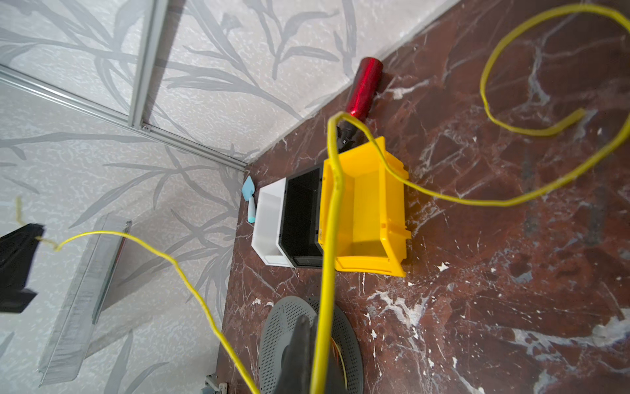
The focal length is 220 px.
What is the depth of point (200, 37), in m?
0.489
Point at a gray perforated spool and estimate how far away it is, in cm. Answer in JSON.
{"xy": [292, 307], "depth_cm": 39.7}
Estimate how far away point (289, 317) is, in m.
0.396
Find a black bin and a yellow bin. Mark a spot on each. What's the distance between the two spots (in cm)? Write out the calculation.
Black bin: at (298, 242), depth ≈ 48.0 cm
Yellow bin: at (372, 230), depth ≈ 38.1 cm
Offset in the image plane ≈ 13.7 cm
Depth offset = 48.0 - 38.1 = 9.9 cm
Straight-line distance = sqrt(offset in the image plane^2 + depth offset^2) = sqrt(13.7^2 + 9.9^2) = 16.9 cm
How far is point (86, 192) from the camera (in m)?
0.648
